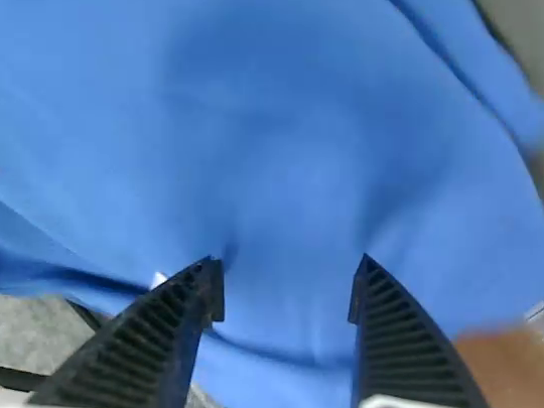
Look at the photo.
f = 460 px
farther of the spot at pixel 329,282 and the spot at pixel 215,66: The spot at pixel 329,282
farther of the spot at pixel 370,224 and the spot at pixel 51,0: The spot at pixel 370,224
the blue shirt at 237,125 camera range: 15.6 centimeters
